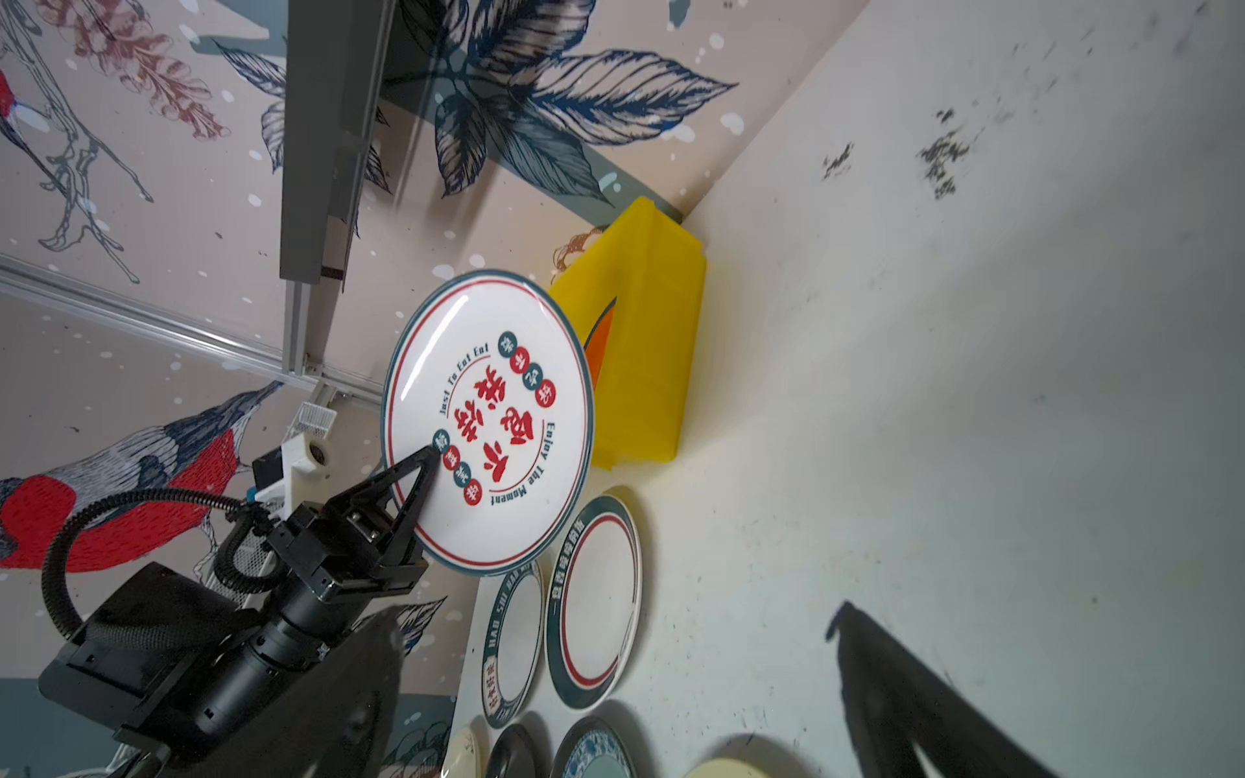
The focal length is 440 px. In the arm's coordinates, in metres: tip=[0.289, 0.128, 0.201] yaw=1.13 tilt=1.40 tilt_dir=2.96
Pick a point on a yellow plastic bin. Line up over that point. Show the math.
Yellow plastic bin: at (629, 293)
Spot straight below the gripper: (1019, 722)
Error right in the picture ≈ -0.092 m
Error up in the picture ≈ 0.299 m
Picture right, in the arm's axes = (cos(yaw), sin(yaw)) = (cos(1.13), sin(1.13)) = (0.427, 0.904)
Picture up, in the arm's axes = (-sin(yaw), cos(yaw)) = (-0.904, 0.427)
Move = error right × picture right + error up × picture up = -0.092 × (0.427, 0.904) + 0.299 × (-0.904, 0.427) = (-0.310, 0.045) m
New position = tip + move = (0.289, 0.128) + (-0.310, 0.045) = (-0.021, 0.173) m
Length of the move = √((-0.310)² + 0.045²) = 0.313 m
Lined up to begin with (within 0.02 m)? 0.313 ≥ 0.02, so no
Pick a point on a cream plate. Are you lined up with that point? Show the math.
Cream plate: at (598, 571)
Spot straight below the gripper: (1019, 722)
Error right in the picture ≈ -0.293 m
Error up in the picture ≈ 0.160 m
Picture right, in the arm's axes = (cos(yaw), sin(yaw)) = (cos(1.13), sin(1.13)) = (0.427, 0.904)
Picture up, in the arm's axes = (-sin(yaw), cos(yaw)) = (-0.904, 0.427)
Move = error right × picture right + error up × picture up = -0.293 × (0.427, 0.904) + 0.160 × (-0.904, 0.427) = (-0.270, -0.197) m
New position = tip + move = (0.289, 0.128) + (-0.270, -0.197) = (0.019, -0.069) m
Length of the move = √((-0.270)² + (-0.197)²) = 0.334 m
Lined up (within 0.02 m)? 0.334 ≥ 0.02, so no
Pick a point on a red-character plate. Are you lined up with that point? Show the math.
Red-character plate: at (486, 382)
Spot straight below the gripper: (1019, 722)
Error right in the picture ≈ -0.154 m
Error up in the picture ≈ 0.197 m
Picture right, in the arm's axes = (cos(yaw), sin(yaw)) = (cos(1.13), sin(1.13)) = (0.427, 0.904)
Picture up, in the arm's axes = (-sin(yaw), cos(yaw)) = (-0.904, 0.427)
Move = error right × picture right + error up × picture up = -0.154 × (0.427, 0.904) + 0.197 × (-0.904, 0.427) = (-0.244, -0.055) m
New position = tip + move = (0.289, 0.128) + (-0.244, -0.055) = (0.045, 0.073) m
Length of the move = √((-0.244)² + (-0.055)²) = 0.250 m
Lined up (within 0.02 m)? 0.250 ≥ 0.02, so no
